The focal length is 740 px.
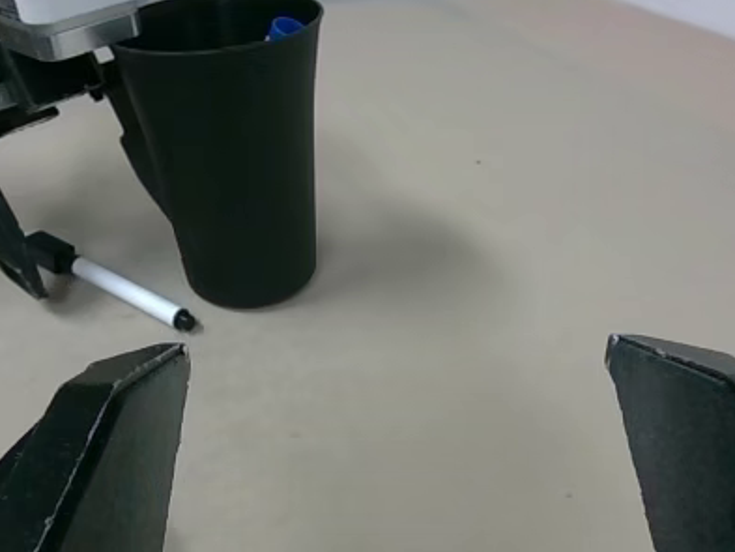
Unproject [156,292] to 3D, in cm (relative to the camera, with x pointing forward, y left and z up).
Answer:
(30.3, 8.8, -0.7)

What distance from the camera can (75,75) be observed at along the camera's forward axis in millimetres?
275

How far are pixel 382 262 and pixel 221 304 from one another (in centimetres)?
7.7

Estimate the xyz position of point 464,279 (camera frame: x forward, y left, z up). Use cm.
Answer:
(32.6, -4.2, -0.2)

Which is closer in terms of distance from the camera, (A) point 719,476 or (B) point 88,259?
(A) point 719,476

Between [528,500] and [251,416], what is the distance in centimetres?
9.2

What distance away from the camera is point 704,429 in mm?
82

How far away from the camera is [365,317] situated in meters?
0.299

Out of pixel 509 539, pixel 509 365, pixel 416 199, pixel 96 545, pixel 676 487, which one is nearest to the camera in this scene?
pixel 96 545

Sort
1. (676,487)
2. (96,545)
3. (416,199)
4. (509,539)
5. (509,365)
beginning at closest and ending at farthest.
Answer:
(96,545)
(676,487)
(509,539)
(509,365)
(416,199)

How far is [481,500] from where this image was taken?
0.222m

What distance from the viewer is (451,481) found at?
22.8 centimetres

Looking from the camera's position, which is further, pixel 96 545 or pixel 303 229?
pixel 303 229

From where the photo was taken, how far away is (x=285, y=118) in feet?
0.821

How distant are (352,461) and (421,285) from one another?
106mm

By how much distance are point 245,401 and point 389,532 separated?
0.071m

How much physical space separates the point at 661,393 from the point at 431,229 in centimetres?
27.1

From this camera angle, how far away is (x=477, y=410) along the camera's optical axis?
0.256 m

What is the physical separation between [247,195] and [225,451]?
0.293ft

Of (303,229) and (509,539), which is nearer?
(509,539)

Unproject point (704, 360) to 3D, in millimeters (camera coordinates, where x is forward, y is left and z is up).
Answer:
(86, -38, -10)

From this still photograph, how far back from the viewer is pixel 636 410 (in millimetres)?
98

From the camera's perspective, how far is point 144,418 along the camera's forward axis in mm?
82
